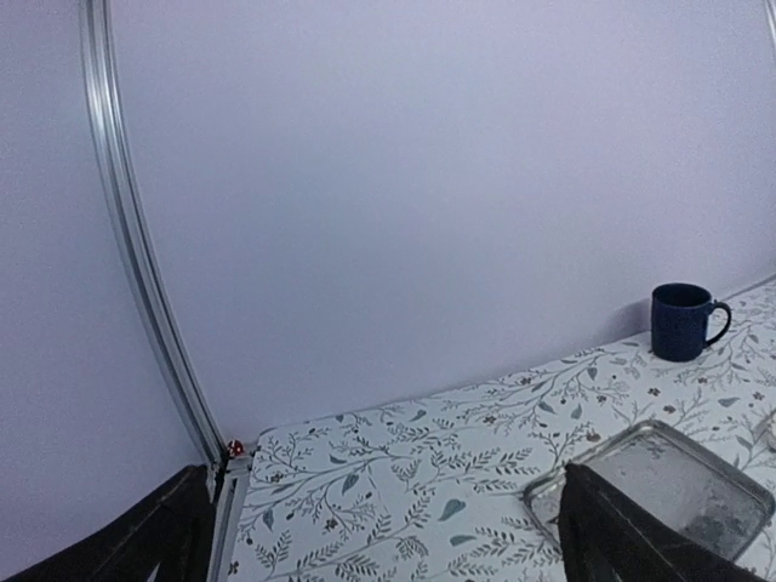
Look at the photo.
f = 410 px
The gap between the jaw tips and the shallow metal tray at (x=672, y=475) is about 36.3 centimeters.
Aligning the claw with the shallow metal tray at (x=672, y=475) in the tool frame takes 27.1 centimeters right and 20.3 centimeters down.
